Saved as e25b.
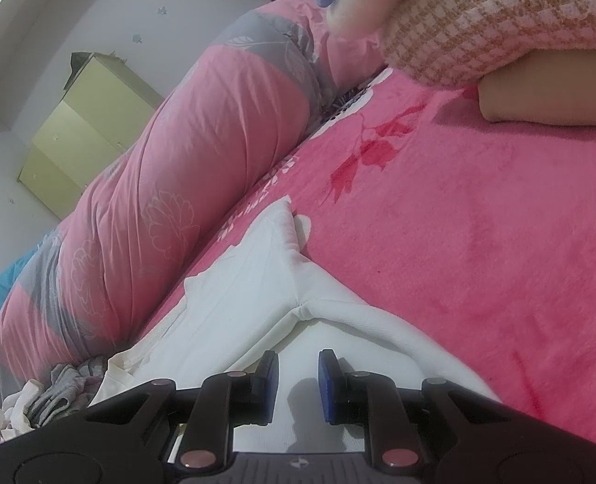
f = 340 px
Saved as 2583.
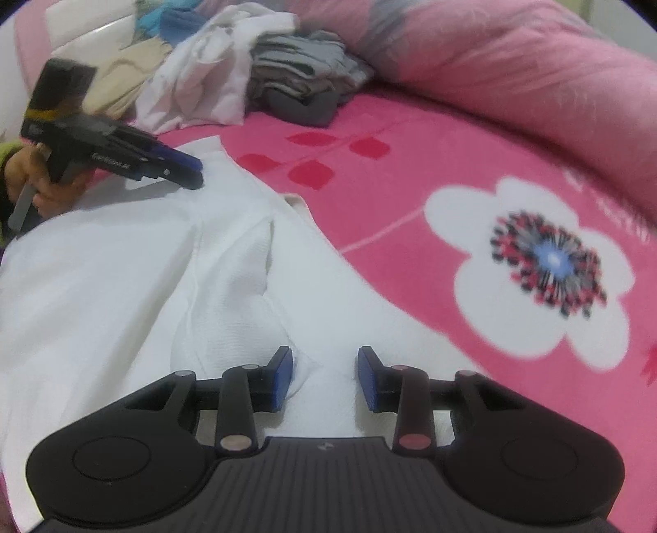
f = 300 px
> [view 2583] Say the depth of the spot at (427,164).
29.5 cm
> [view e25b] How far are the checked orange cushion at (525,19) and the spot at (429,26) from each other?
6.9 cm
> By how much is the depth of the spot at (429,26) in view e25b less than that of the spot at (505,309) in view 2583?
3.0 cm
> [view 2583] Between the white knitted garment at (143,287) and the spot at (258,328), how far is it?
9.2 cm
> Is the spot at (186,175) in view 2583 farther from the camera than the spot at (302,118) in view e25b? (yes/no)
no
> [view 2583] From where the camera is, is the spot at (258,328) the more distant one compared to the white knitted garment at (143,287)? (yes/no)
no
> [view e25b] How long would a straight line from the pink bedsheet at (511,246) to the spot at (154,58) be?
255.5 cm
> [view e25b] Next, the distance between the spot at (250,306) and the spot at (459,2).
21.2 cm
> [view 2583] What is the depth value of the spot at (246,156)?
30.0 cm
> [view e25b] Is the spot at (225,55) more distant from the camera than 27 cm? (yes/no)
yes
